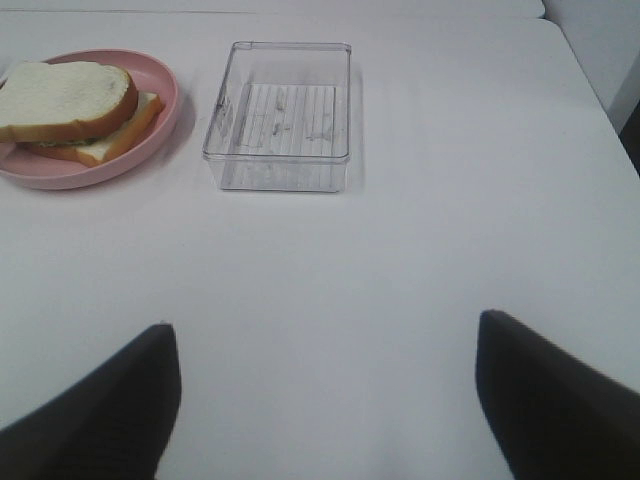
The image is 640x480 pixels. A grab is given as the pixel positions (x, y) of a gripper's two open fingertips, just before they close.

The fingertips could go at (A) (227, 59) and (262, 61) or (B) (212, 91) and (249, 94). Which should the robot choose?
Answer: B

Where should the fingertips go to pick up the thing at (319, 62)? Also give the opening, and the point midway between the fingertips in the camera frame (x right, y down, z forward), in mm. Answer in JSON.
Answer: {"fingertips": [[202, 117], [247, 115]], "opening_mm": 46, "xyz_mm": [-98, -108, 514]}

